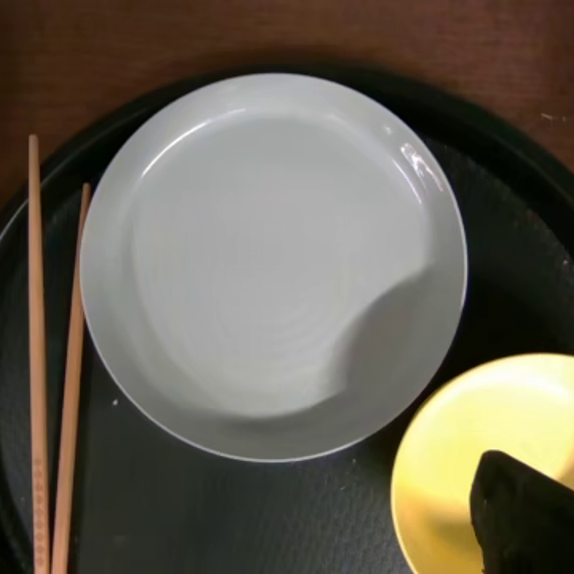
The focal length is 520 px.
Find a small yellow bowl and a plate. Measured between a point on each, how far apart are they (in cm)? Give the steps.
Small yellow bowl: pixel (554, 408), depth ≈ 24.5 cm
Plate: pixel (273, 249), depth ≈ 26.8 cm
Difference in the image plane ≈ 15.3 cm
Depth difference = 26.8 - 24.5 = 2.3 cm
Total distance = √(difference in the image plane² + depth difference²) = √(15.3² + 2.3²) = 15.5 cm
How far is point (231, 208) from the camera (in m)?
0.27
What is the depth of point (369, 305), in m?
0.26
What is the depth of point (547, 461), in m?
0.25
